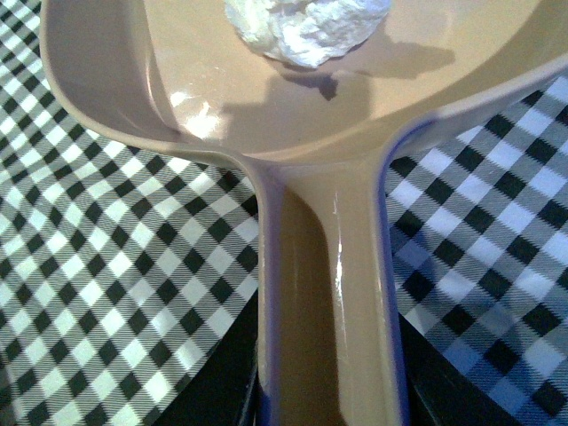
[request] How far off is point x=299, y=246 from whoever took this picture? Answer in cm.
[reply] 8.6 cm
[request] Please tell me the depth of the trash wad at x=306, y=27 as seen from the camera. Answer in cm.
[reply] 15.1 cm
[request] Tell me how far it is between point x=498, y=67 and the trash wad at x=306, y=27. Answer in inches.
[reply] 3.1 in
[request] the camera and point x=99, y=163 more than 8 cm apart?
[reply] yes
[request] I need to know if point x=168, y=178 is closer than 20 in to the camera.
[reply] yes
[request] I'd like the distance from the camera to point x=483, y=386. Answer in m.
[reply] 0.133 m
